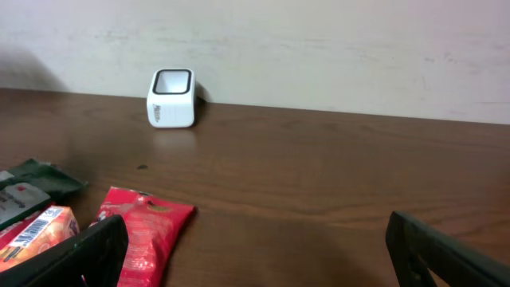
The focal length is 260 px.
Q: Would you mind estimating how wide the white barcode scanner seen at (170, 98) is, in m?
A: 0.085 m
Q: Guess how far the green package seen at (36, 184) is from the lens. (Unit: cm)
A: 33.5 cm
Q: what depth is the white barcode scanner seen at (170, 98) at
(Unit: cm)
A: 47.8 cm
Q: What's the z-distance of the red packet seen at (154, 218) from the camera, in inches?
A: 10.6 in
